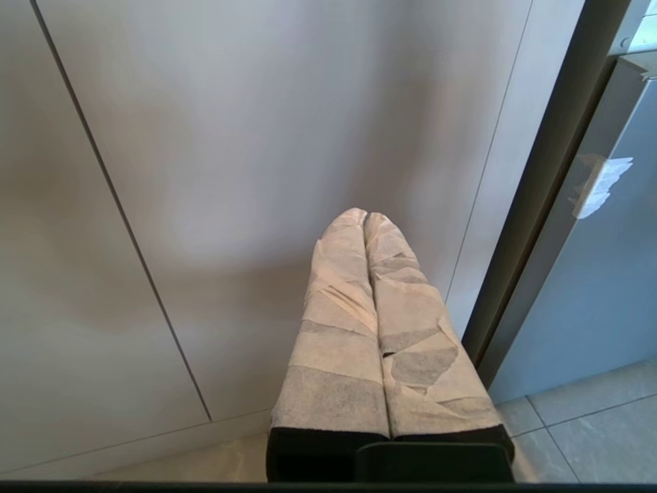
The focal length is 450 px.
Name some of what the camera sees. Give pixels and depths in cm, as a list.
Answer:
- cabinet door [268, 137]: 47.6 cm

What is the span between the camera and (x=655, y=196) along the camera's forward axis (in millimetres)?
619

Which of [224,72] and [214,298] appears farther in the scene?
[214,298]

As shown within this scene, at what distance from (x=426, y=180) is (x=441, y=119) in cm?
8.7

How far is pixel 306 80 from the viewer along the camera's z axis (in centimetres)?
44.4

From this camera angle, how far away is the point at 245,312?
0.664 m

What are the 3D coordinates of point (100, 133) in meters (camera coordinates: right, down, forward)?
(-0.215, -0.106, 0.418)

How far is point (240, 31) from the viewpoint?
39.6 cm

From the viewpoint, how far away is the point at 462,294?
2.650 feet

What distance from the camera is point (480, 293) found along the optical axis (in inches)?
34.50

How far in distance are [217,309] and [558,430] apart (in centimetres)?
83.5

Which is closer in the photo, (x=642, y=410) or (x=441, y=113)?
(x=441, y=113)

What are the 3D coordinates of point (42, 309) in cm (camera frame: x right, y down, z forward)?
(-35.1, 7.7, 53.9)

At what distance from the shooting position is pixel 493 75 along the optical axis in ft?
1.654

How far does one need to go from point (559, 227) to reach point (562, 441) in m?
0.609

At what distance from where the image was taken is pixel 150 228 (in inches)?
20.03

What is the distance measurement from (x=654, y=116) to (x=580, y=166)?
3.73 inches
